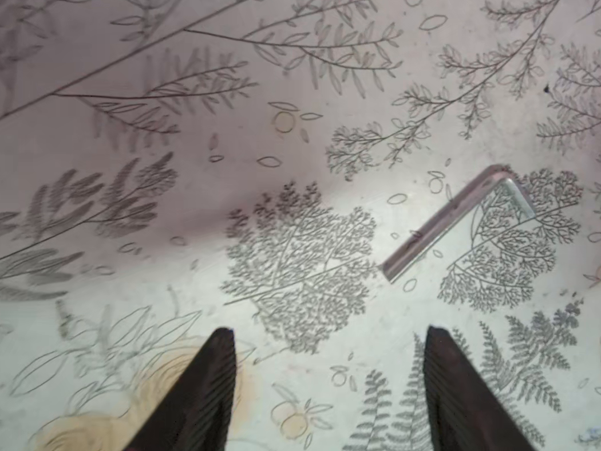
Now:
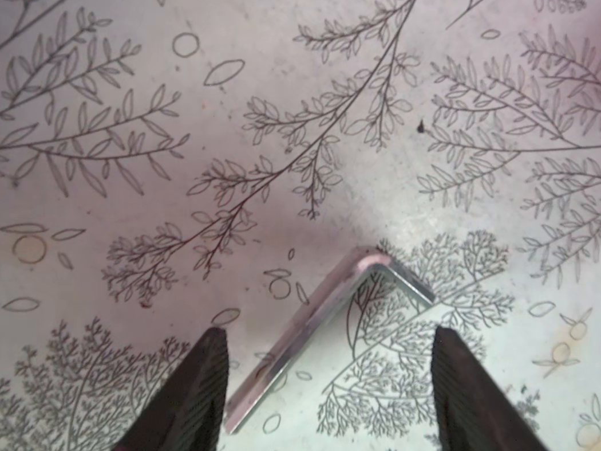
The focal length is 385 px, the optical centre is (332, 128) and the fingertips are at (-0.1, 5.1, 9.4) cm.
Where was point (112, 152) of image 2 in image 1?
[351, 63]
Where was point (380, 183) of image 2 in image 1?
[513, 123]
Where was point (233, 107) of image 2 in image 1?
[433, 48]
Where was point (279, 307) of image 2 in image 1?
[432, 199]
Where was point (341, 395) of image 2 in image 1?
[458, 273]
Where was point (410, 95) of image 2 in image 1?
[544, 65]
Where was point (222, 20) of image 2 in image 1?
out of view
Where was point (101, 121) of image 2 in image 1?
[349, 40]
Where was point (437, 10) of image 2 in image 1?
[571, 8]
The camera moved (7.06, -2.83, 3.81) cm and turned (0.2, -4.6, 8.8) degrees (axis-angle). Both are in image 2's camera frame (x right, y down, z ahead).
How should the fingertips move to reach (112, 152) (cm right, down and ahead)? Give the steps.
Match in image 1: (351, 63)
Lens distortion: small
Corrected for the turn = (351, 63) rotated by (-0.2, 4.6, -8.8) degrees = (372, 59)
Disparity in x = 372 - 112 = 260 px
Pixels from centre = 372 - 332 = 40 px
Depth = (focal length * move right - pixels from centre * move ahead) / disparity = (385 * 7.06 - 40 * 3.81) / 260 = (2718.1 - 152.4) / 260 = 2565.7 / 260 = 9.9 cm
Right of the camera = (x - centre x) * depth / focal length = (112 - 332) * 9.9 / 385 = -5.7 cm
Down from the camera = (y - centre y) * depth / focal length = (152 - 128) * 9.9 / 385 = 0.6 cm
From the fingertips = (right, down, depth) - fingertips = (-5.7, 0.6, 9.9) - (-0.1, 5.1, 9.4) = (-5.6, -4.5, 0.5) cm
If I closed now, would that point be between the fingertips? no
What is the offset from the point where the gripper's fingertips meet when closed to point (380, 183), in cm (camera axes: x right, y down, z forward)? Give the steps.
Match in image 1: (513, 123)
Lens distortion: small
Corrected for the turn = (513, 123) rotated by (-0.2, 4.6, -8.8) degrees = (549, 93)
Disparity in x = 549 - 380 = 169 px
Pixels from centre = 549 - 332 = 217 px
Depth = (focal length * move right - pixels from centre * move ahead) / disparity = (385 * 7.06 - 217 * 3.81) / 169 = (2718.1 - 826.77) / 169 = 1891.33 / 169 = 11.2 cm
Right of the camera = (x - centre x) * depth / focal length = (380 - 332) * 11.2 / 385 = 1.4 cm
Down from the camera = (y - centre y) * depth / focal length = (183 - 128) * 11.2 / 385 = 1.6 cm
From the fingertips = (right, down, depth) - fingertips = (1.4, 1.6, 11.2) - (-0.1, 5.1, 9.4) = (1.5, -3.5, 1.8) cm
If I closed now, would that point be between the fingertips? no
